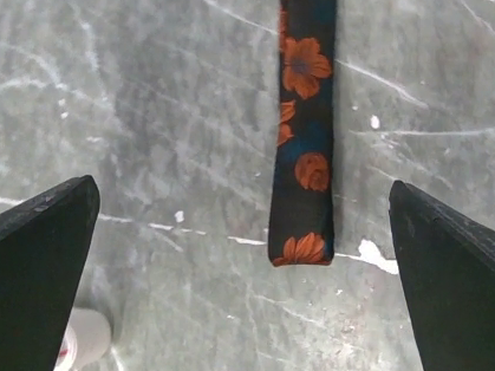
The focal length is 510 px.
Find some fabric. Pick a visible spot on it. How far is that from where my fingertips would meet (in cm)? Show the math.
Where the fingertips would meet: pixel (241, 192), depth ≈ 14.9 cm
Fabric: pixel (299, 240), depth ≈ 27.9 cm
Forward = object depth - fingertip depth = 27.9 - 14.9 = 13.0 cm
Right of the fingertips ≈ 2.6 cm
Down from the fingertips ≈ 4.2 cm
Distance = √(forward² + right² + down²) = √(13.0² + 2.6² + 4.2²) = 13.9 cm
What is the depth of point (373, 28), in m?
0.33
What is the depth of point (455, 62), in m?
0.31
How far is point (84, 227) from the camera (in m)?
0.14
